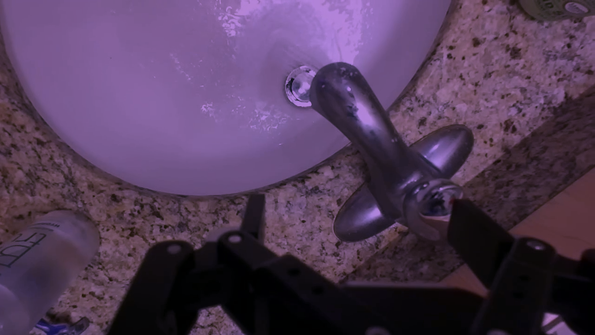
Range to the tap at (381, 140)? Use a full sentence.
The distance from the camera to the tap at (381, 140) is 24.3 cm.

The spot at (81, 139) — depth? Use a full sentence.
The camera is separated from the spot at (81, 139) by 31.1 cm.

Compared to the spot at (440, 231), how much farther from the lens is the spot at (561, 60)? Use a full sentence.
With the spot at (440, 231) set to zero depth, the spot at (561, 60) sits at 7.2 cm.

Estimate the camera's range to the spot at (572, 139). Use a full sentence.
In this image, the depth of the spot at (572, 139) is roughly 28.8 cm.

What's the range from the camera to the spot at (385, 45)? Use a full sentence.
The camera is separated from the spot at (385, 45) by 35.4 cm.

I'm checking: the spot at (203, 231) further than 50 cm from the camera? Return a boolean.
false

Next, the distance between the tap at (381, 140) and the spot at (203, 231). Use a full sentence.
The estimated distance from the spot at (203, 231) to the tap at (381, 140) is 19.1 cm.

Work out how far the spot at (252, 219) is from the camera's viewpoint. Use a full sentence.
The spot at (252, 219) is at a depth of 13.1 cm.

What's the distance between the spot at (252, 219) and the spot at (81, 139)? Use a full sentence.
The 3D distance between the spot at (252, 219) and the spot at (81, 139) comes to 25.8 cm.

